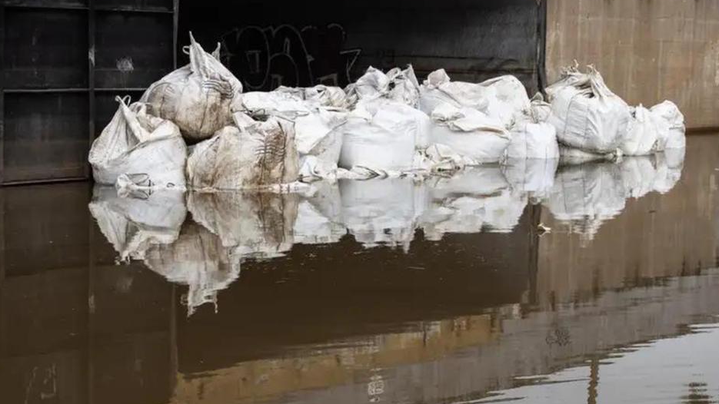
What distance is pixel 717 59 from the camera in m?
21.8

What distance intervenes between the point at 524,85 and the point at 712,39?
5.53 meters

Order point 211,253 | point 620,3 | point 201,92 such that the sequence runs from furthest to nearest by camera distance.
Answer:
point 620,3, point 201,92, point 211,253

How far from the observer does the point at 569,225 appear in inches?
377

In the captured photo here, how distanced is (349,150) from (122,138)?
240 cm

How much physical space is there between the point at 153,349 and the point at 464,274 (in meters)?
2.43

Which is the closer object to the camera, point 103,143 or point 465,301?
point 465,301

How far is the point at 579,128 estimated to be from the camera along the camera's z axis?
15.2 meters

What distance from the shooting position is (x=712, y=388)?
5055 millimetres

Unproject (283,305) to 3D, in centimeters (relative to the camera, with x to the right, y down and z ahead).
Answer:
(-38, 52, 639)

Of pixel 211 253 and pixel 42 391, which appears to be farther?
pixel 211 253

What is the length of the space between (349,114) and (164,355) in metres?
7.58

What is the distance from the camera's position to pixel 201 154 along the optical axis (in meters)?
11.2

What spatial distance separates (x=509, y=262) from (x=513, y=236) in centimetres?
104

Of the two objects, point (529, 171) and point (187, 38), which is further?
point (187, 38)

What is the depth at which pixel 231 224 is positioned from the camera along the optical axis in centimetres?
911

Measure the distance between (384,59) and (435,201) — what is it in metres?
9.68

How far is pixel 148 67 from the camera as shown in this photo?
1243 centimetres

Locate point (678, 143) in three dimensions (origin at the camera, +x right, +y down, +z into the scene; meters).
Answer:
(4.40, -0.81, 17.59)

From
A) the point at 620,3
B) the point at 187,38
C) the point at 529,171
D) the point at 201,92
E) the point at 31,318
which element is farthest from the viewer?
the point at 187,38

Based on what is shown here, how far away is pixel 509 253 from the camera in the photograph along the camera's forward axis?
8.19m

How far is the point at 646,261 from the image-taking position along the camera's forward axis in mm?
8080

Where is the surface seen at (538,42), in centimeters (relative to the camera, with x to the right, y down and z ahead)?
(246, -219, 1753)
